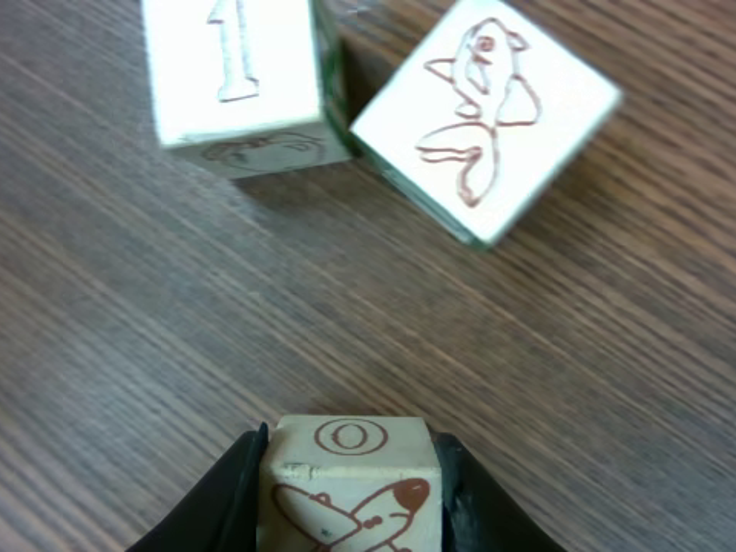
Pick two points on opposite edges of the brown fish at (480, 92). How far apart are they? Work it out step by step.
Physical span ≈ 2.3 cm
Opposite edges: (435, 161), (519, 35)
Span in the image = √((519 - 435)² + (161 - 35)²) = 151 px
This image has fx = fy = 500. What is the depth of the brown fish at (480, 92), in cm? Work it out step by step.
Depth = focal length · physical span / span in the image = 500 · 2.3 / 151 = 7.6 cm
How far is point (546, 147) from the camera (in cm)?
7.5
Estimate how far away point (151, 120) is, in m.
0.120
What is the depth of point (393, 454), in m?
0.083
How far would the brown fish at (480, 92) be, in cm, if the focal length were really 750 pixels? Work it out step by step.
Depth = focal length · physical span / span in the image = 750 · 2.3 / 151 = 11.4 cm
